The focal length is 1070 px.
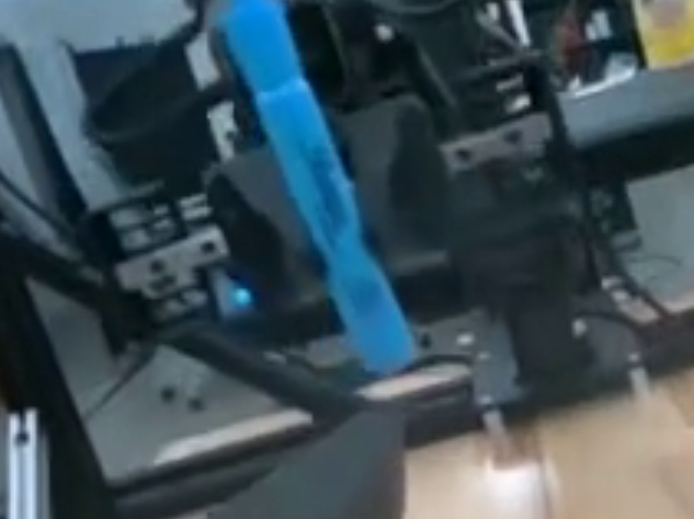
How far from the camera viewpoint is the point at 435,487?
0.69 m

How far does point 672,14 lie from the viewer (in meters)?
1.38

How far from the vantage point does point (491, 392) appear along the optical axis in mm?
751

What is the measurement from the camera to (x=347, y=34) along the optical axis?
1.342 feet

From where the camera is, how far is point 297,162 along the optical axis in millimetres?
322

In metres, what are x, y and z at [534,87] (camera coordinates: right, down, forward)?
(0.071, -0.065, 0.394)

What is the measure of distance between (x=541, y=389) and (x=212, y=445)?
300mm

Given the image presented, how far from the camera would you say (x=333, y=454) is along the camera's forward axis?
9.2 cm

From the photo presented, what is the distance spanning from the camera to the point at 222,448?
2.825ft

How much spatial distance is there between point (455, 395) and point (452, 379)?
0.06 m

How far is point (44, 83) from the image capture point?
17.546ft

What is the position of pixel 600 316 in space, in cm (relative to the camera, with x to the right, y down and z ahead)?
(18.7, 4.2, 76.3)

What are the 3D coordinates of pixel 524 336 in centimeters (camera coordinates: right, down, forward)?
(12.9, 5.5, 75.0)

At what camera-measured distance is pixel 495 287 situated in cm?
75.1
